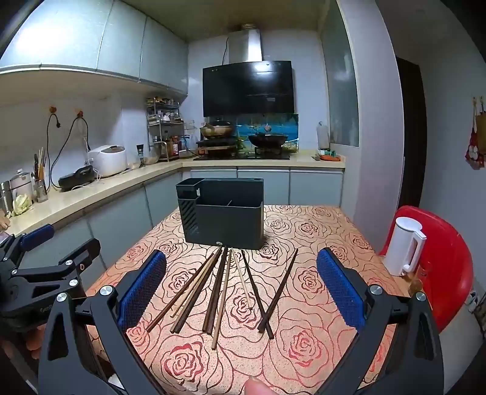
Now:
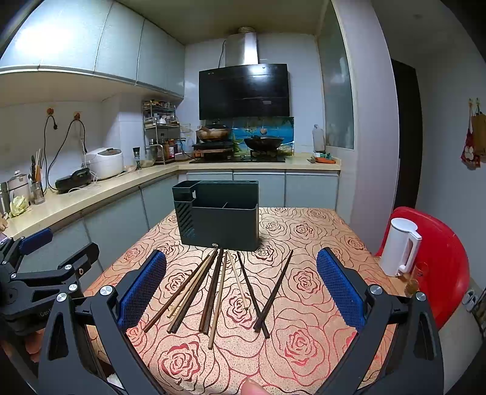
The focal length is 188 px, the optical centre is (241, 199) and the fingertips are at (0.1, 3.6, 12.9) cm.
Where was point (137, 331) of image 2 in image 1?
[140, 331]
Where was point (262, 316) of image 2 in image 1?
[266, 316]
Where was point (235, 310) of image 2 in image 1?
[239, 310]
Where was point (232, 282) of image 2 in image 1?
[237, 281]
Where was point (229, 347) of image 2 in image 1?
[233, 347]
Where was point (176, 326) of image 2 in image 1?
[179, 326]
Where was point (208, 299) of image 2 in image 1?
[212, 298]
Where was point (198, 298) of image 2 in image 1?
[202, 297]
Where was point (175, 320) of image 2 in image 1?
[178, 319]
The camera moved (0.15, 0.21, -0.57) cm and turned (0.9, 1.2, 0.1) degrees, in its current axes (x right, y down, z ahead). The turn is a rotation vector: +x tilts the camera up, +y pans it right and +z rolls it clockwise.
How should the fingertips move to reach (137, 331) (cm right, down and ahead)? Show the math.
Match in image 1: (140, 331)
Lens distortion: too large to triangulate
Depth ≈ 21.3 cm
Right of the camera ≈ -16.9 cm
Down from the camera ≈ 21.6 cm
Offset = (right, down, depth) - fingertips = (-16.9, 21.6, 21.3) - (0.1, 3.6, 12.9) = (-17.0, 18.0, 8.4) cm
Is that point where the fingertips would close? no
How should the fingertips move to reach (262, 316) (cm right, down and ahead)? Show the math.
Match in image 1: (266, 316)
Lens distortion: too large to triangulate
Depth ≈ 25.7 cm
Right of the camera ≈ 3.3 cm
Down from the camera ≈ 18.8 cm
Offset = (right, down, depth) - fingertips = (3.3, 18.8, 25.7) - (0.1, 3.6, 12.9) = (3.2, 15.2, 12.8) cm
Is that point where the fingertips would close? no
